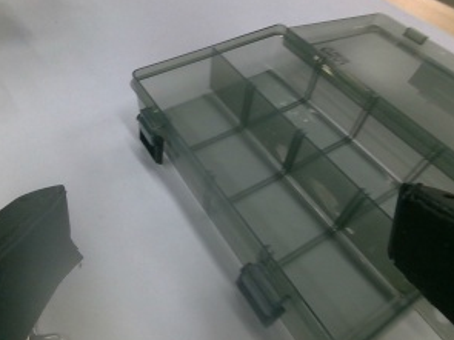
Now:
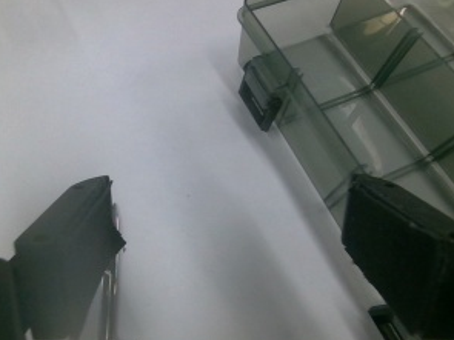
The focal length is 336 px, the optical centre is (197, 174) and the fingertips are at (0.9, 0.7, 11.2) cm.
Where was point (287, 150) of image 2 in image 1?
[177, 175]
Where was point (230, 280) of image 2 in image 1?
[132, 275]
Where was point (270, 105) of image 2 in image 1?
[155, 142]
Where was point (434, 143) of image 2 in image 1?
[284, 162]
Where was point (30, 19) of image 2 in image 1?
out of view
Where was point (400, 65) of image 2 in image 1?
[252, 109]
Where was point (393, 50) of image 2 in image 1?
[243, 103]
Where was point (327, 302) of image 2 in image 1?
[209, 284]
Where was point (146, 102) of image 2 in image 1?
[69, 152]
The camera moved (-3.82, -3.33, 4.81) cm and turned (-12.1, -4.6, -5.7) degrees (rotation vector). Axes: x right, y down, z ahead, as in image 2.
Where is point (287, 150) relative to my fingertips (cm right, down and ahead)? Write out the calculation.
Same point in image 1: (177, 175)
Lens distortion: small
Without the rotation = (177, 175) rotated by (12.1, 4.6, 5.7) degrees = (208, 102)
Disparity in x = 208 - 287 = -79 px
Pixels from centre = 208 - 197 = 11 px
Depth = (focal length * move right - pixels from centre * move ahead) / disparity = (336 * (-3.82) - 11 * 4.81) / (-79) = (-1283.52 - 52.91) / (-79) = -1336.43 / (-79) = 16.9 cm
Right of the camera = (x - centre x) * depth / focal length = (287 - 197) * 16.9 / 336 = 4.5 cm
Down from the camera = (y - centre y) * depth / focal length = (150 - 174) * 16.9 / 336 = -1.2 cm
From the fingertips = (right, down, depth) - fingertips = (4.5, -1.2, 16.9) - (0.9, 0.7, 11.2) = (3.6, -1.9, 5.7) cm
Would the fingertips close on that exact spot? no
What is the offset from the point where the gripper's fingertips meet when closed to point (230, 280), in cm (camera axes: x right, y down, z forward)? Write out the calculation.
Same point in image 1: (132, 275)
Lens distortion: small
Without the rotation = (132, 275) rotated by (12.1, 4.6, 5.7) degrees = (156, 195)
Disparity in y = 195 - 280 = -85 px
Pixels from centre = 195 - 174 = 21 px
Depth = (focal length * move down - pixels from centre * move ahead) / disparity = (336 * (-3.33) - 21 * 4.81) / (-85) = (-1118.88 - 101.01) / (-85) = -1219.89 / (-85) = 14.4 cm
Right of the camera = (x - centre x) * depth / focal length = (230 - 197) * 14.4 / 336 = 1.4 cm
Down from the camera = (y - centre y) * depth / focal length = (280 - 174) * 14.4 / 336 = 4.5 cm
From the fingertips = (right, down, depth) - fingertips = (1.4, 4.5, 14.4) - (0.9, 0.7, 11.2) = (0.5, 3.8, 3.2) cm
Would the fingertips close on that exact spot? no
